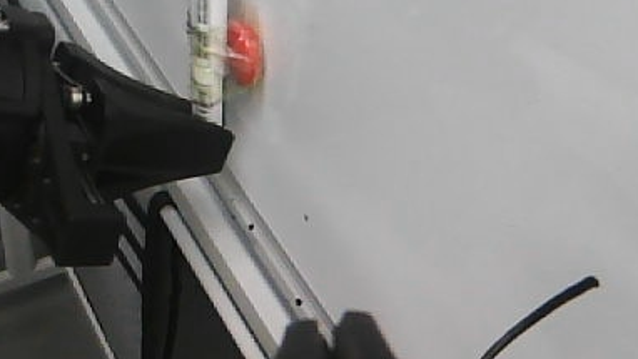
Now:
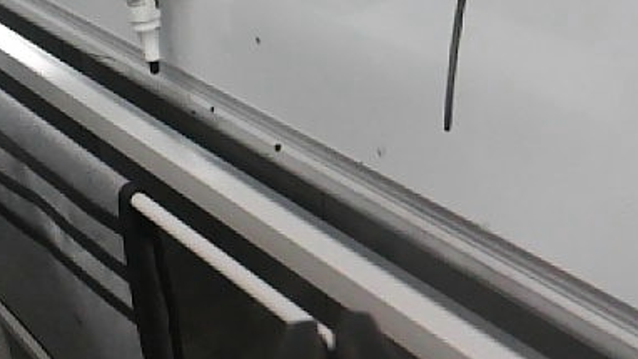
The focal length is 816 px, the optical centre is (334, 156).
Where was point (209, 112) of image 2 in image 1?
[247, 228]
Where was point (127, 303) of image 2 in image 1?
[139, 277]
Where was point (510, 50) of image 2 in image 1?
out of view
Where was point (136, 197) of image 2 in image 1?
[165, 209]
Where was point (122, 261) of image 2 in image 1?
[142, 246]
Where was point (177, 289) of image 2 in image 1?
[184, 283]
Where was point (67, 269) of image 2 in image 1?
hidden
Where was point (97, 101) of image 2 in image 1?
hidden
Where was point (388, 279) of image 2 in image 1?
out of view
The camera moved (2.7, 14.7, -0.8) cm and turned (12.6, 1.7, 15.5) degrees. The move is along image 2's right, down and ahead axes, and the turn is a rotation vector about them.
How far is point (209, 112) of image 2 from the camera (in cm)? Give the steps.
Match in image 1: (247, 228)
Lens distortion: small
Corrected for the turn = (247, 228) rotated by (-12.6, -1.7, -15.5) degrees = (266, 439)
Parallax in y = 439 - 112 = 327 px
Pixels from centre = 439 - 156 = 283 px
Depth = (focal length · move down - pixels from centre · move ahead) / parallax = (816 · 14.7 - 283 · (-0.8)) / 327 = (11995.2 - (-226.4)) / 327 = 12221.6 / 327 = 37.4 cm
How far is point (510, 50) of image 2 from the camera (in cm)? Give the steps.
Match in image 1: out of view, so can't triangulate
Estimated depth ≈ 24.2 cm
